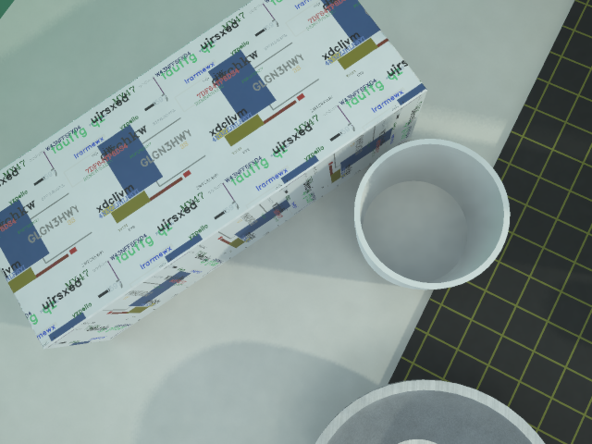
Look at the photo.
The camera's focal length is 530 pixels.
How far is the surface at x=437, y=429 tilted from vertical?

54°

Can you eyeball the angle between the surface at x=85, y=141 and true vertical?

90°

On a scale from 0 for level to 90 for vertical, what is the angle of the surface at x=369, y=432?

42°

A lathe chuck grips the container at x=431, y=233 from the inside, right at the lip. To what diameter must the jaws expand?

6 cm

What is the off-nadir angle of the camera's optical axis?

11°

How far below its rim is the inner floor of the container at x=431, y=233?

6 cm

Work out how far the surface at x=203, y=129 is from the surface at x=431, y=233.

14 cm

